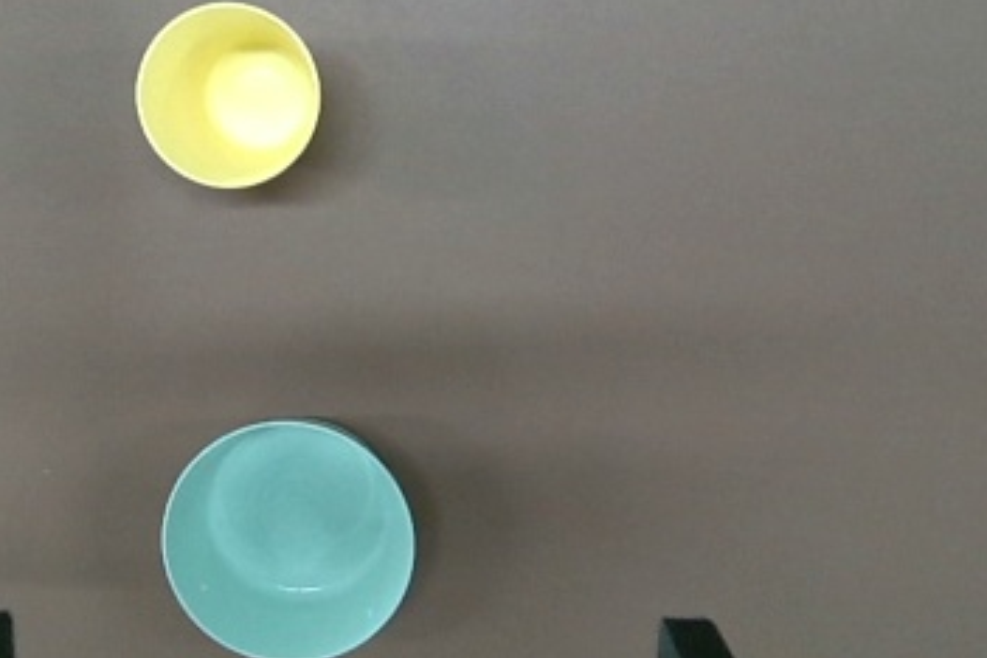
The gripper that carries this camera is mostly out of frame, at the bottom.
To reach the bowl at (285, 518), the hand has to go left.
The approach-axis offset between the TCP and the bowl at (285, 518) is 38.6 cm.
